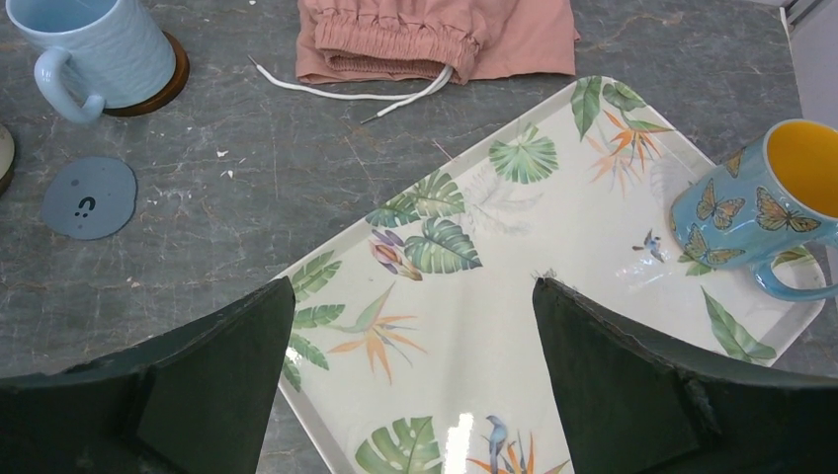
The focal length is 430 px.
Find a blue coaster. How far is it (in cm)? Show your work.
Position in the image: (91, 192)
Edges: (46, 193), (134, 203)
Apparent size = √((134 − 46)² + (203 − 193)²) = 89 px
Actual size ≈ 8.2 cm
Distance from the camera = focal length × actual size ÷ apparent size = 430 × 8.2 ÷ 89 = 39.6 cm
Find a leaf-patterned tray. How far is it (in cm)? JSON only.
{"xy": [414, 385], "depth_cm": 34.4}
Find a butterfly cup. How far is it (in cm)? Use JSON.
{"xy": [758, 209], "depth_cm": 31.2}
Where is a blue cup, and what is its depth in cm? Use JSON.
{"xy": [106, 61], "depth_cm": 36.7}
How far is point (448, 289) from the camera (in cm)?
37.3
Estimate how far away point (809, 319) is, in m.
0.366
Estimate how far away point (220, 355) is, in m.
0.094
